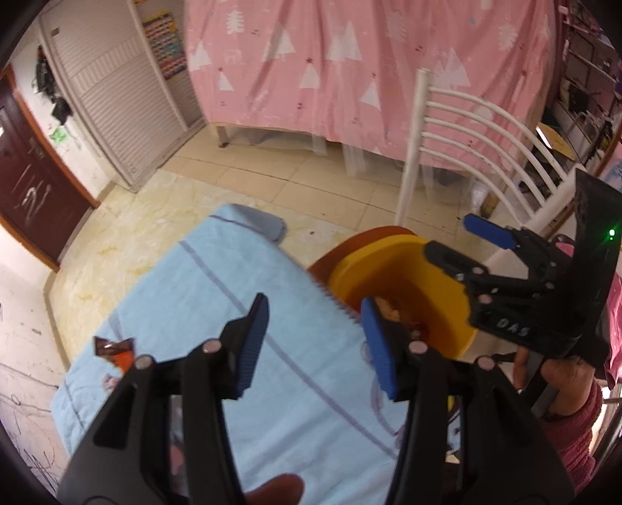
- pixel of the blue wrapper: not in this picture
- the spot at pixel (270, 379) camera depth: 19.5 cm
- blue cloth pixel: (218, 279)
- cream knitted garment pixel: cream knitted garment not visible
